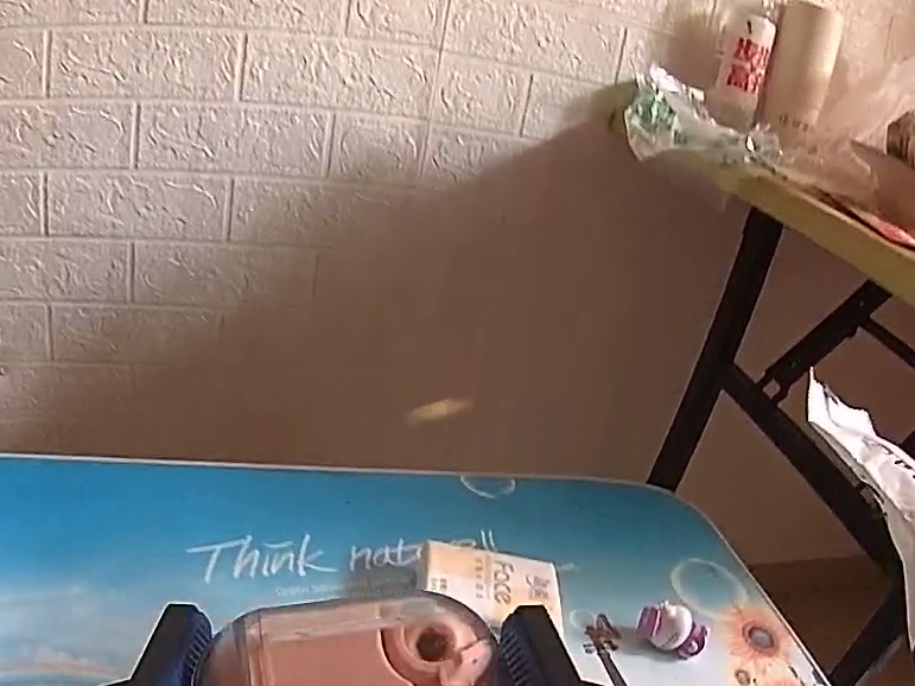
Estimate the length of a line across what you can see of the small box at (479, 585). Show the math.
Actual span ≈ 6.6 cm
Endpoints: (414, 571), (559, 603)
Span in pixels = √((559 − 414)² + (603 − 571)²) = 148 px
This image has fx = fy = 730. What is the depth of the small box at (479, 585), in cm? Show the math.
Depth = focal length × actual span ÷ span in pixels = 730 × 6.6 ÷ 148 = 32.6 cm
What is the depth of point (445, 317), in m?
0.830
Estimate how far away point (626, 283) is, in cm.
82.9
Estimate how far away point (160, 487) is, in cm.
37.2
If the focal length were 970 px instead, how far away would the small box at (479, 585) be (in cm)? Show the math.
Depth = focal length × actual span ÷ span in pixels = 970 × 6.6 ÷ 148 = 43.3 cm
